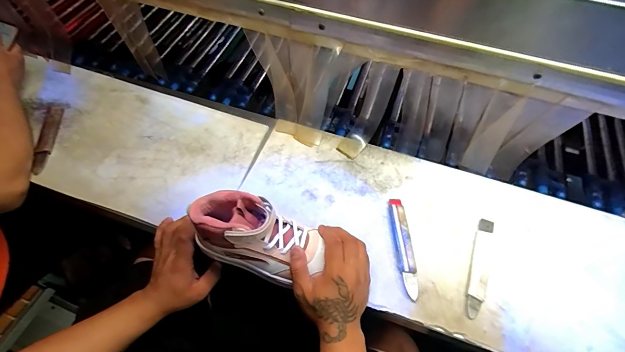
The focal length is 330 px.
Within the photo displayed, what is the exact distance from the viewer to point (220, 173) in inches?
23.91

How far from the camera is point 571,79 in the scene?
43.7cm

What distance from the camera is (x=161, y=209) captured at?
0.56m

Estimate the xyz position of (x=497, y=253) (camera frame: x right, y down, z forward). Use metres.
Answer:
(0.300, 0.125, 0.531)

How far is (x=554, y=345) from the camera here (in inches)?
18.25

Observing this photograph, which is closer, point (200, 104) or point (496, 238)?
point (496, 238)

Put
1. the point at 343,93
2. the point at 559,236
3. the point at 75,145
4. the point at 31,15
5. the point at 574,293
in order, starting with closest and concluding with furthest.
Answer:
1. the point at 574,293
2. the point at 559,236
3. the point at 75,145
4. the point at 343,93
5. the point at 31,15

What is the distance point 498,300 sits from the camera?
493mm

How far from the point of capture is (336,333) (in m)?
0.43

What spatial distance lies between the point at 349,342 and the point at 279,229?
0.577 feet

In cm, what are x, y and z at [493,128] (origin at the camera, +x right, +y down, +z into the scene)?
(30.7, -8.0, 55.5)

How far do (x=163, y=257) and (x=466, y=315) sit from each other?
0.47 metres

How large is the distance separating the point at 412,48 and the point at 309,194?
0.29m

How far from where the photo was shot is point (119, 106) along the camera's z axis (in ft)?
2.25

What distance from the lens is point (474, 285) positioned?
1.642 ft

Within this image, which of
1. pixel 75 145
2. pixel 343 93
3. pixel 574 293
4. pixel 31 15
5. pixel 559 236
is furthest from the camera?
pixel 31 15

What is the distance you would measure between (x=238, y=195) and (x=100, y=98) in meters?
0.48

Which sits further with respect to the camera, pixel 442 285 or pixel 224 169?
pixel 224 169

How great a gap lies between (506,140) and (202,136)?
1.848ft

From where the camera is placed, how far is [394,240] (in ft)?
1.77

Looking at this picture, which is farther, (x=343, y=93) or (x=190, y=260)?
(x=343, y=93)

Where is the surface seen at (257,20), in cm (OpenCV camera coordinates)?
(-8.9, -25.2, 53.1)

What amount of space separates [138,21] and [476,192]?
3.256 ft
